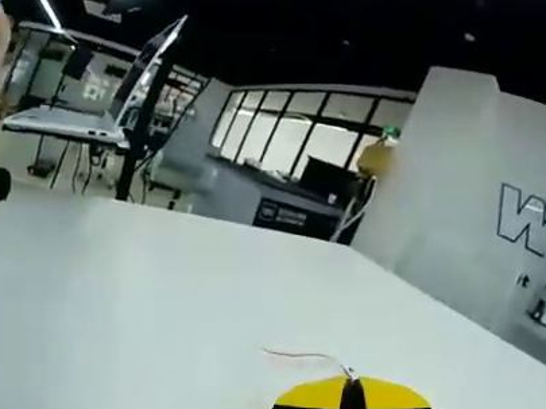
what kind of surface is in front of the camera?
It's a plain, smooth white tabletop.
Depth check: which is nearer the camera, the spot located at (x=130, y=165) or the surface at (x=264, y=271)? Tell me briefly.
The surface at (x=264, y=271), it seems.
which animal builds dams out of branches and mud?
the beaver
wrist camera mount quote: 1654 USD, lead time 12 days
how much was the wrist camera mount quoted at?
The wrist camera mount was quoted at 1654 USD.
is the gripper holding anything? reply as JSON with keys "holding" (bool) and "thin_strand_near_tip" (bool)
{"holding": false, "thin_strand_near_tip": true}
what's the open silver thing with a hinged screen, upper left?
a laptop
